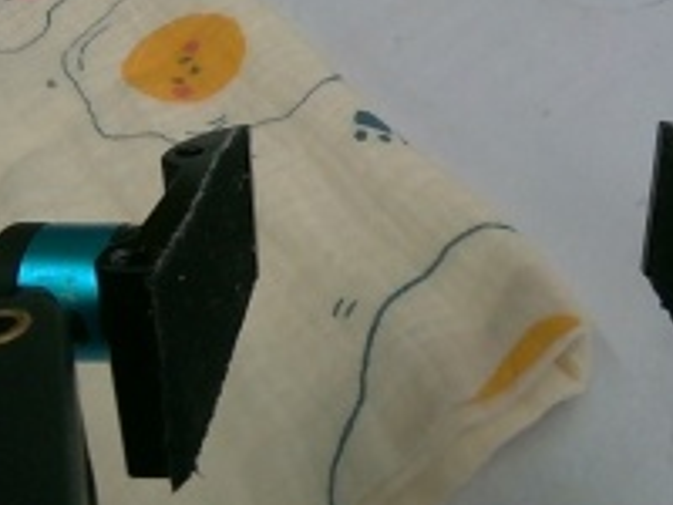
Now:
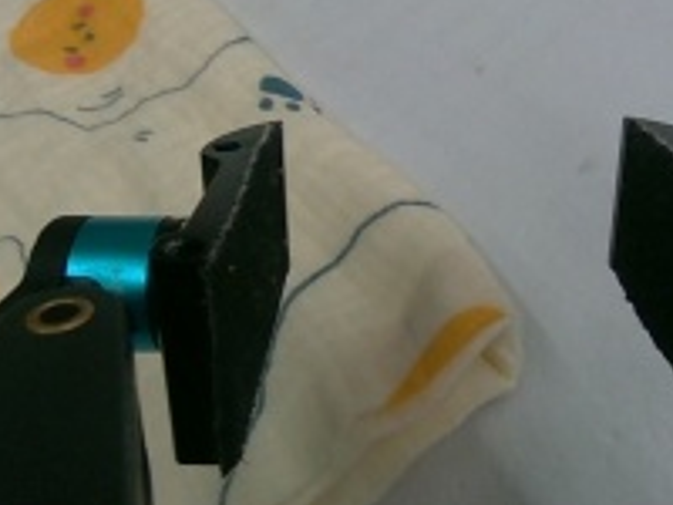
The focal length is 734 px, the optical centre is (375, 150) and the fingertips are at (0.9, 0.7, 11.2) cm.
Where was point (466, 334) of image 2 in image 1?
[547, 339]
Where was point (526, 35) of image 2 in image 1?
[588, 82]
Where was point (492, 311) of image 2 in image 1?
[570, 320]
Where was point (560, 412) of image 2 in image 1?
[625, 413]
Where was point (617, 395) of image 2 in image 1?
out of view
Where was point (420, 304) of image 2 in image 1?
[503, 312]
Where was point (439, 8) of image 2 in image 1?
[509, 55]
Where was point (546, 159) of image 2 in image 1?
[609, 193]
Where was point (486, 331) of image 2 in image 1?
[564, 337]
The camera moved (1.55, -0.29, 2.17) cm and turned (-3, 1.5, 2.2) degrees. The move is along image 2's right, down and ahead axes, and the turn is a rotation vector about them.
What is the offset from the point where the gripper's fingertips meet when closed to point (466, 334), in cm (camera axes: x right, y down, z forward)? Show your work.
Match in image 1: (547, 339)
Lens distortion: small
Corrected for the turn = (547, 339) rotated by (3, -1.5, -2.2) degrees = (531, 291)
Shift in x = 531 - 466 = 65 px
Pixels from centre = 531 - 375 = 156 px
Depth = (focal length * move right - pixels from centre * move ahead) / shift = (734 * 1.55 - 156 * 2.17) / 65 = (1137.7 - 338.52) / 65 = 799.18 / 65 = 12.3 cm
Right of the camera = (x - centre x) * depth / focal length = (466 - 375) * 12.3 / 734 = 1.5 cm
Down from the camera = (y - centre y) * depth / focal length = (334 - 150) * 12.3 / 734 = 3.1 cm
Offset = (right, down, depth) - fingertips = (1.5, 3.1, 12.3) - (0.9, 0.7, 11.2) = (0.6, 2.4, 1.1) cm
Between the fingers? no
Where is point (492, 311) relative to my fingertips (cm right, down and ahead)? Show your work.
Match in image 1: (570, 320)
Lens distortion: small
Corrected for the turn = (570, 320) rotated by (3, -1.5, -2.2) degrees = (553, 272)
Shift in x = 553 - 492 = 61 px
Pixels from centre = 553 - 375 = 178 px
Depth = (focal length * move right - pixels from centre * move ahead) / shift = (734 * 1.55 - 178 * 2.17) / 61 = (1137.7 - 386.26) / 61 = 751.44 / 61 = 12.3 cm
Right of the camera = (x - centre x) * depth / focal length = (492 - 375) * 12.3 / 734 = 2.0 cm
Down from the camera = (y - centre y) * depth / focal length = (311 - 150) * 12.3 / 734 = 2.7 cm
Offset = (right, down, depth) - fingertips = (2.0, 2.7, 12.3) - (0.9, 0.7, 11.2) = (1.1, 2.0, 1.1) cm
Between the fingers? no
